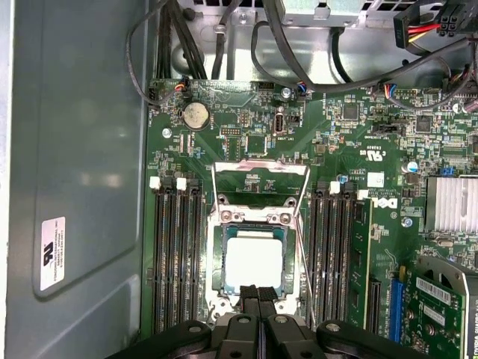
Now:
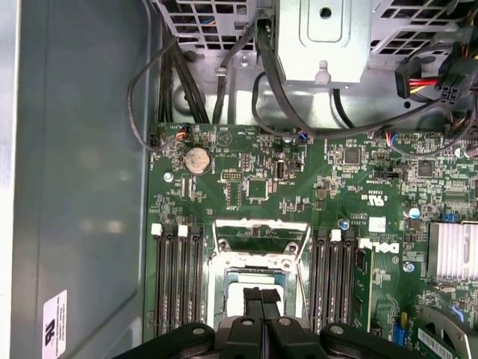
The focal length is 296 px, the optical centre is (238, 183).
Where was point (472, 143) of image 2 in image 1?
[470, 98]
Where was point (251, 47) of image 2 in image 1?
[250, 3]
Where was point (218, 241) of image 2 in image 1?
[217, 196]
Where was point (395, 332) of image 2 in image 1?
[393, 286]
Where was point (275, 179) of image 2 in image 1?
[274, 134]
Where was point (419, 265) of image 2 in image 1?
[417, 220]
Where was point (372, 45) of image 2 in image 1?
[370, 1]
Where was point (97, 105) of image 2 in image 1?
[96, 40]
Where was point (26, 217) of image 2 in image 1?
[24, 124]
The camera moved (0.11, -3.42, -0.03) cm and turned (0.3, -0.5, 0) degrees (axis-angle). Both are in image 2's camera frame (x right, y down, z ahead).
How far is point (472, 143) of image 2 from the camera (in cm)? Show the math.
Match in image 1: (470, 98)
Lens distortion: small
With the camera's turn undone = (470, 98) rotated by (-0.3, 0.5, 0) degrees = (474, 99)
Disparity in y = 99 - 143 = -44 px
Pixels from centre = 99 - 183 = -84 px
Depth = (focal length * move down - pixels from centre * move ahead) / disparity = (296 * (-3.42) - (-84) * (-0.03)) / (-44) = (-1012.32 - 2.52) / (-44) = -1014.84 / (-44) = 23.1 cm
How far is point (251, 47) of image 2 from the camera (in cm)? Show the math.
Match in image 1: (250, 3)
Lens distortion: small
With the camera's turn undone = (250, 3) rotated by (-0.3, 0.5, 0) degrees = (253, 5)
Disparity in y = 5 - 47 = -42 px
Pixels from centre = 5 - 183 = -178 px
Depth = (focal length * move down - pixels from centre * move ahead) / disparity = (296 * (-3.42) - (-178) * (-0.03)) / (-42) = (-1012.32 - 5.34) / (-42) = -1017.66 / (-42) = 24.2 cm
